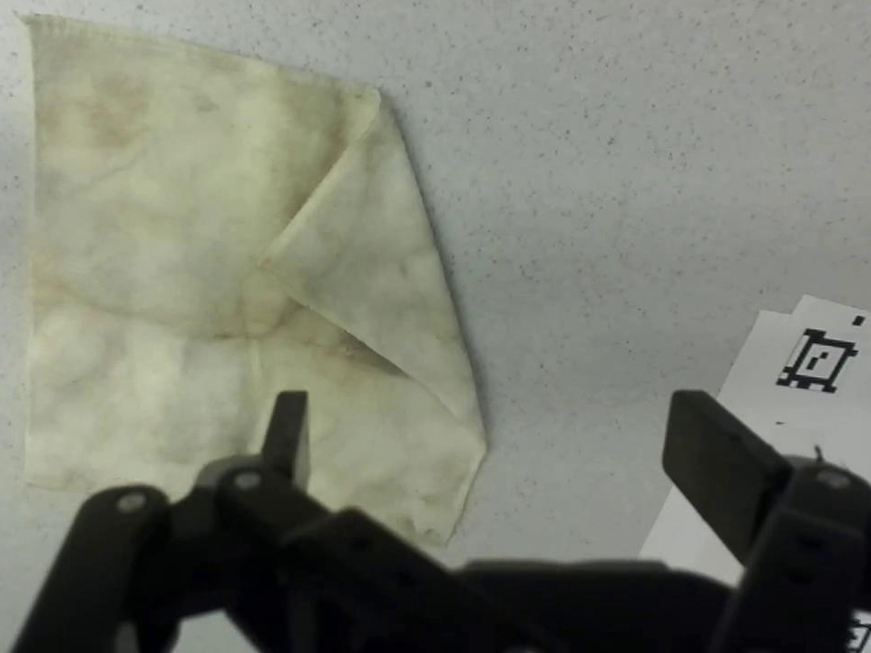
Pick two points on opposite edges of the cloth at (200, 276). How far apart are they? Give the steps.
Real size ≈ 23.9 cm
Edge pixels: (29, 248), (458, 318)
Size in the image = √((458 − 29)² + (318 − 248)²) = 435 px
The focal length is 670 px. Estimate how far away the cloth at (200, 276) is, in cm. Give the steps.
Distance = focal length × real size ÷ size in the image = 670 × 23.9 ÷ 435 = 36.8 cm
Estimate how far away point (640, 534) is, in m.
0.469
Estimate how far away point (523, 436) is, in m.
0.427
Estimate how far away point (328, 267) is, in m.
0.363
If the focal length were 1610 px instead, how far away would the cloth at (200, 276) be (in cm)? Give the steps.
Distance = focal length × real size ÷ size in the image = 1610 × 23.9 ÷ 435 = 88.5 cm
